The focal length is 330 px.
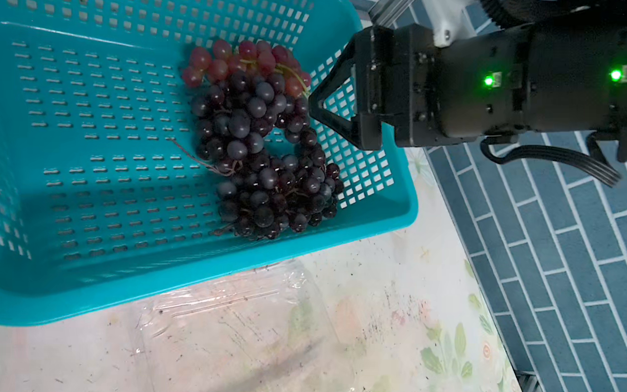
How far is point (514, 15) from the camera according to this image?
0.17m

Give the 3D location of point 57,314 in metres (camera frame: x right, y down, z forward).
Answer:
(-0.120, 0.054, 0.169)

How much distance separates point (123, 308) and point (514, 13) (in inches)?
12.64

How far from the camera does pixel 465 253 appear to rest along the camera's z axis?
1.901 ft

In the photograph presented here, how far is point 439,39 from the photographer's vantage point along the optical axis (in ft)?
0.68

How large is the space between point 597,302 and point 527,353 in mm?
173

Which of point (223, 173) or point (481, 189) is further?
point (481, 189)

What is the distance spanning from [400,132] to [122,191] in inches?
9.39

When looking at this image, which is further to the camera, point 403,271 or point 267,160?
point 403,271

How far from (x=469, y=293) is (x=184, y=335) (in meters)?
0.47

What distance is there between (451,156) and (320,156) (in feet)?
1.19

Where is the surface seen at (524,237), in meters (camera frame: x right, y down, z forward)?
(0.386, 0.072, 0.563)

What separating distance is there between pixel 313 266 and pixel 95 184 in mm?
215

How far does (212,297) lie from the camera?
12.32 inches

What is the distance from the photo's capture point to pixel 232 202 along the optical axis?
31.7 centimetres

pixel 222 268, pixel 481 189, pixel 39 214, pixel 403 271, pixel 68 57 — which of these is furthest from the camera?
pixel 481 189

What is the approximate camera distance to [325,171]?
0.38m

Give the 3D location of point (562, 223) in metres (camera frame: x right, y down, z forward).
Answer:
(0.420, 0.044, 0.515)

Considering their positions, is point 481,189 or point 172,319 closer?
point 172,319

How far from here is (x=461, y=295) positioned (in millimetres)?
534

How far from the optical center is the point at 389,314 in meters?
0.42

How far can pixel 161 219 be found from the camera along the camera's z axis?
313 millimetres

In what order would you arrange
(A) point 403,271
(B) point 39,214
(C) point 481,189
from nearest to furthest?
(B) point 39,214 → (A) point 403,271 → (C) point 481,189
